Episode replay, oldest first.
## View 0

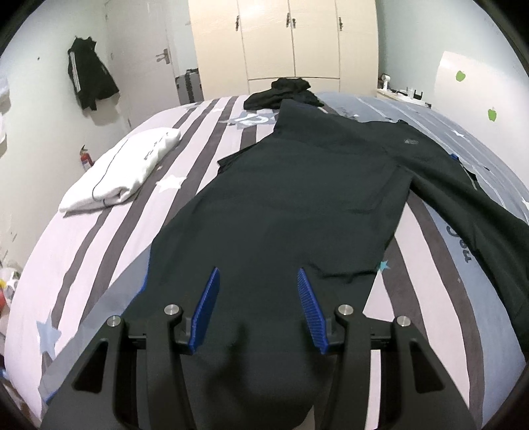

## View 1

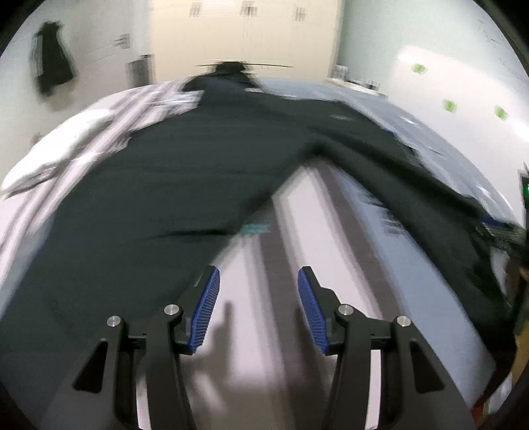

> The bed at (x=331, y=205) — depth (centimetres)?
24.1 cm
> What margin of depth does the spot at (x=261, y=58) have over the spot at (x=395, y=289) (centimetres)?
111.4 cm
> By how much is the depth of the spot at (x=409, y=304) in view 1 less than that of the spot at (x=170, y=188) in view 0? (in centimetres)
21.1 cm
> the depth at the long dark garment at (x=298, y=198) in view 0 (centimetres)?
28.6 cm
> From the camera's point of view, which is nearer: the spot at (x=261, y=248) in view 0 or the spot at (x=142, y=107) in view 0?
The spot at (x=261, y=248) in view 0
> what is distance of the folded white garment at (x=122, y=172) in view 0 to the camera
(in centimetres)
34.7 cm
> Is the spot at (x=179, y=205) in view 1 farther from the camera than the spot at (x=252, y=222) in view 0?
No
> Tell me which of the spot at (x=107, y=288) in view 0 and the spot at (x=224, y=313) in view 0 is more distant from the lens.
The spot at (x=107, y=288) in view 0
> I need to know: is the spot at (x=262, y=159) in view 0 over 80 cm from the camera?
No
